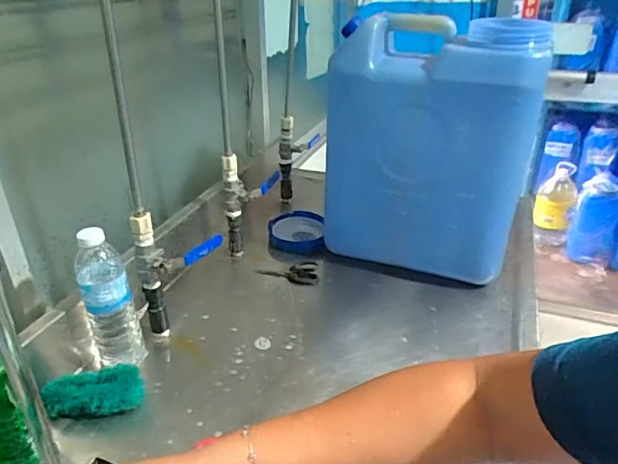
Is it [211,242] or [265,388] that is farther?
[211,242]

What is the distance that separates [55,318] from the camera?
632 millimetres

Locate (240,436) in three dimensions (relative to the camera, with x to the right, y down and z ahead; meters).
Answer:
(-0.050, 0.148, 0.354)

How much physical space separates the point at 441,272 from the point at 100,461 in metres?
0.588

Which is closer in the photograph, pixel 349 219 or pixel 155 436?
pixel 155 436

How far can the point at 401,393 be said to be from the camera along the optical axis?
370 millimetres

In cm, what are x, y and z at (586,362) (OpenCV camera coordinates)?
(16.8, 7.9, 30.1)

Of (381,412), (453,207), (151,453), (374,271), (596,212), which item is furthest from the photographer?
(596,212)

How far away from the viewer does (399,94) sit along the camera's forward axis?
72.1 cm

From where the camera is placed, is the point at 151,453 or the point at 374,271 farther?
the point at 374,271

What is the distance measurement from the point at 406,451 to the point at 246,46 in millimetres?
1012

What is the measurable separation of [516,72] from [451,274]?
34.0cm

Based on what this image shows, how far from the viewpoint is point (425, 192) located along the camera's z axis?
79.5 cm

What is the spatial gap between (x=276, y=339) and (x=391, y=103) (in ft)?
1.283

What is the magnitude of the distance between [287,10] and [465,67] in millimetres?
593

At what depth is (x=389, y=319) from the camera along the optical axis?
78.3cm

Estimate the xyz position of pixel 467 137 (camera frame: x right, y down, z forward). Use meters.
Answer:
(0.233, -0.139, 0.727)

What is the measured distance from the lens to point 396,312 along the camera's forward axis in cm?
79.8

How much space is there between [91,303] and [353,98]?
0.469 metres

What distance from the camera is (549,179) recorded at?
2644 millimetres

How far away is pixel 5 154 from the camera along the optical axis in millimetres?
652

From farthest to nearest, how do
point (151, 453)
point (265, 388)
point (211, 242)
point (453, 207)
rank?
point (453, 207), point (211, 242), point (265, 388), point (151, 453)

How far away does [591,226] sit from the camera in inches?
97.37
